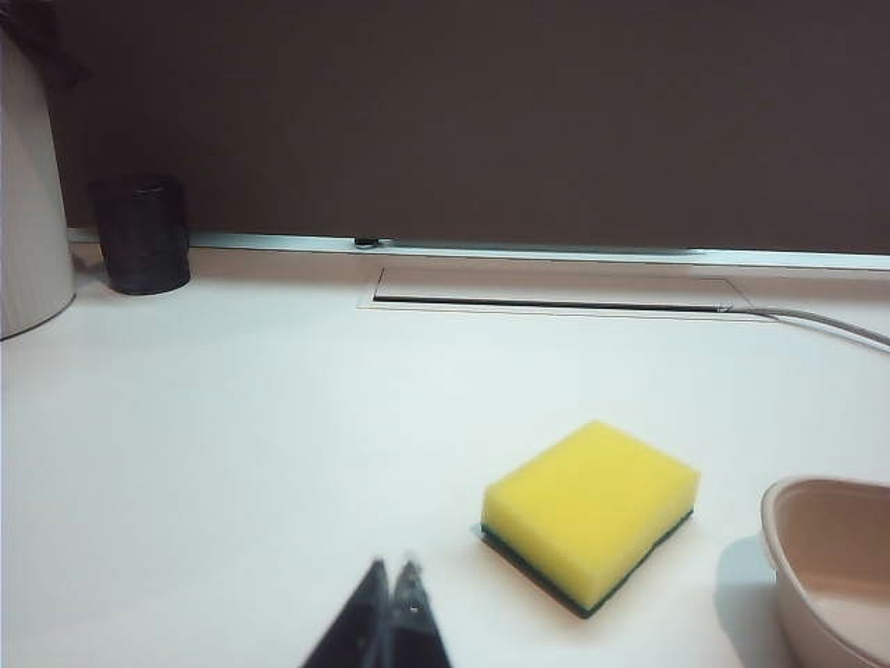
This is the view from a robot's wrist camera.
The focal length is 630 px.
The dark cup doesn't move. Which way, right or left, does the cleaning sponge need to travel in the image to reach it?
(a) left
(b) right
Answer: a
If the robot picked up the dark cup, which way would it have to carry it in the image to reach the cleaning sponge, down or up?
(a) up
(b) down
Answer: b
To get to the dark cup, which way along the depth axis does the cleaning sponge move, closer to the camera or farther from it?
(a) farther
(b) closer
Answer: a
